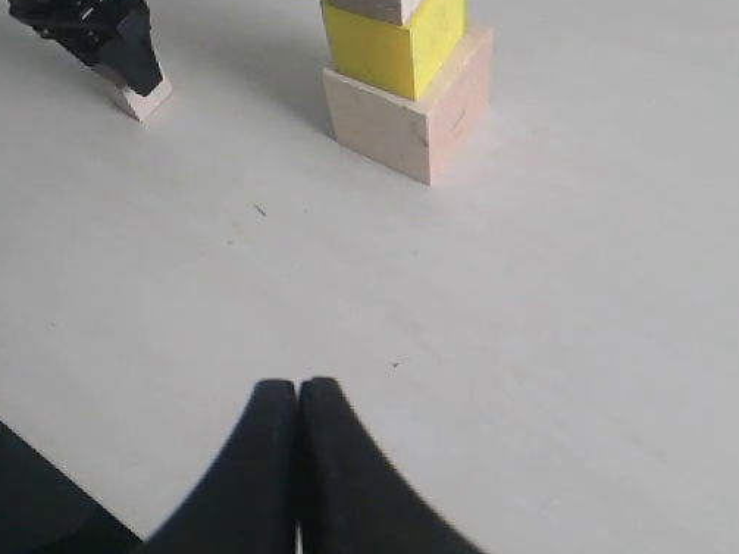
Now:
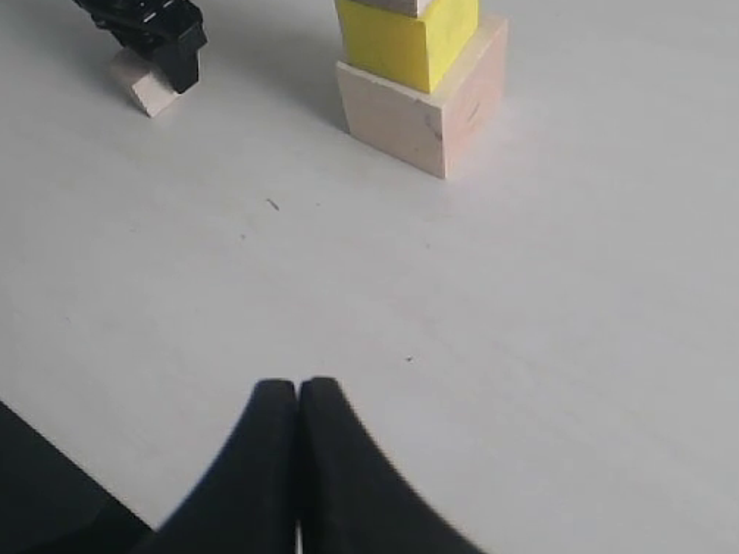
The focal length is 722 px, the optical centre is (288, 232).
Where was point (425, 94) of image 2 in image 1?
[411, 101]
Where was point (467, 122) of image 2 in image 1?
[453, 129]
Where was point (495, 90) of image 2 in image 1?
[481, 97]
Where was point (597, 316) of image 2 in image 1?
[581, 322]
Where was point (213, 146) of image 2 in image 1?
[200, 152]
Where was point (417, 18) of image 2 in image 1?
[403, 26]
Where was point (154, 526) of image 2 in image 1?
[145, 535]
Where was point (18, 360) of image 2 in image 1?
[3, 367]
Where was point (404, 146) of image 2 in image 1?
[391, 152]
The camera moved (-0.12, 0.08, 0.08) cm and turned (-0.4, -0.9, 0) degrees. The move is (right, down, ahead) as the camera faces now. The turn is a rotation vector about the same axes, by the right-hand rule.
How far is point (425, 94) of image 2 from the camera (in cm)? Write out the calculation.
Match in image 1: (411, 101)
Lens distortion: small
With the camera's turn undone = (411, 101) rotated by (0.4, 0.9, 0) degrees = (423, 95)
Parallax in x = 423 - 425 = -2 px, too small to triangulate
Depth ≈ 43.7 cm
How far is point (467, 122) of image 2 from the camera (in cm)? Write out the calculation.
Match in image 1: (453, 129)
Lens distortion: small
With the camera's turn undone = (453, 129) rotated by (0.4, 0.9, 0) degrees = (465, 123)
Parallax in x = 465 - 467 = -2 px, too small to triangulate
Depth ≈ 47.9 cm
